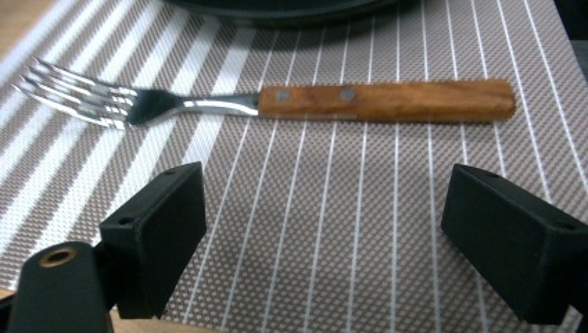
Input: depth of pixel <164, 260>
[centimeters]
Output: 7.0 centimeters.
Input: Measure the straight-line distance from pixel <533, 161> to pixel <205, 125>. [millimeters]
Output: 132 millimeters.
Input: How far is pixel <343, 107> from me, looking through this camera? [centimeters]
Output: 12.0 centimeters.
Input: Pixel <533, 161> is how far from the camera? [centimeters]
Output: 11.1 centimeters.
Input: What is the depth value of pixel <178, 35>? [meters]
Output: 0.172 meters.
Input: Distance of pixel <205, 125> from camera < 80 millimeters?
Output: No.
